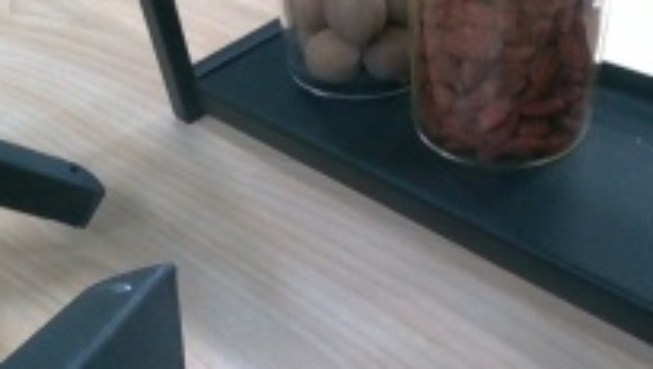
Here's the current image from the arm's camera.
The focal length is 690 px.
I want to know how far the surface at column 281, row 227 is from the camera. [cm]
24.1 cm
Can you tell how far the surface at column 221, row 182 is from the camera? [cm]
26.4 cm
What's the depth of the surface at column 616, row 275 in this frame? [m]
0.194 m
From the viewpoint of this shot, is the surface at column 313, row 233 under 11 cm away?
nope
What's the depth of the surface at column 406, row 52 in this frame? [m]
0.255 m
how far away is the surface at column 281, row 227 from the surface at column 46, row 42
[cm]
19.4 cm
